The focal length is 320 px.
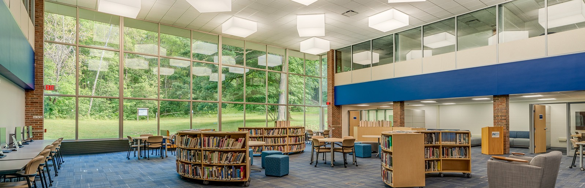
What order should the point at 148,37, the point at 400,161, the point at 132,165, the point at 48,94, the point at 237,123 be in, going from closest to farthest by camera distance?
the point at 400,161, the point at 132,165, the point at 48,94, the point at 148,37, the point at 237,123

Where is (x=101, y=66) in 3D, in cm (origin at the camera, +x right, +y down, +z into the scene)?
(-731, -106, 1218)

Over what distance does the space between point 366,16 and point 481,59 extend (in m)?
4.37

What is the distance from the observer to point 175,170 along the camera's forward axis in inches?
326

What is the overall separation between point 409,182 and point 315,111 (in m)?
13.0

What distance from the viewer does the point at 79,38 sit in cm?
1174

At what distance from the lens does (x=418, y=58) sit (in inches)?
535

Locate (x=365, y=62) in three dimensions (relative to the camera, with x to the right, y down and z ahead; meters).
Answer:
(3.70, -1.58, 16.06)

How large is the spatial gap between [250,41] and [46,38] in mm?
8270

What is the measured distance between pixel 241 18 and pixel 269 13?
3.51 ft

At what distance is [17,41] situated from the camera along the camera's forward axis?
7.05 meters

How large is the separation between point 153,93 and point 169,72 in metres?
1.14

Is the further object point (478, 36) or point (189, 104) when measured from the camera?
point (189, 104)

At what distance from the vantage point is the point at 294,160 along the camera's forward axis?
10250mm

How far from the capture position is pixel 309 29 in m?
11.5

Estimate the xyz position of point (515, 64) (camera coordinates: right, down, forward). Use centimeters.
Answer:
(736, -97, 1050)

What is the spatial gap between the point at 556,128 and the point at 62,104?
19.9 metres

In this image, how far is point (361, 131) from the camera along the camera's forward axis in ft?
46.2

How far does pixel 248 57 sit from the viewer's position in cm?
1616

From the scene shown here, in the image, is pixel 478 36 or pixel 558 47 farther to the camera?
pixel 478 36

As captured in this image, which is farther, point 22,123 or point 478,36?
point 478,36

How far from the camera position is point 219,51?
49.1 feet

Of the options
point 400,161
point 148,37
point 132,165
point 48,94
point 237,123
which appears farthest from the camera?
point 237,123
